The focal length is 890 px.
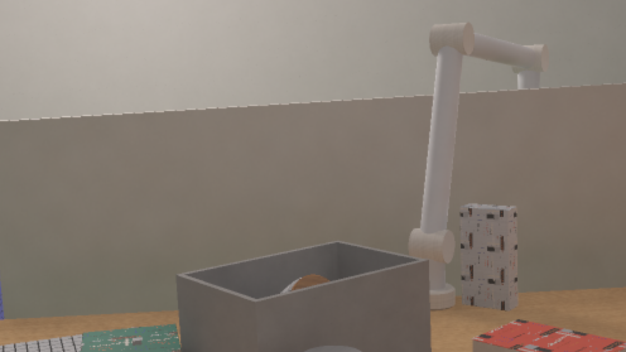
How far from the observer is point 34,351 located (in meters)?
1.413

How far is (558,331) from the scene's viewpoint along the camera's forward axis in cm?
139.5

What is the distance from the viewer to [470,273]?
1.631m

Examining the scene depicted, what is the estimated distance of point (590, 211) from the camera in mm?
1930

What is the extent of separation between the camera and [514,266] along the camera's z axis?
1.605m

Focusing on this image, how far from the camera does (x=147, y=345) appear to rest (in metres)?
1.292

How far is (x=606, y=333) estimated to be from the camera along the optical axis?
145.9cm

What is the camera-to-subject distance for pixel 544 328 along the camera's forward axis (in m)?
1.409

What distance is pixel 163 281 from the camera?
6.222 feet
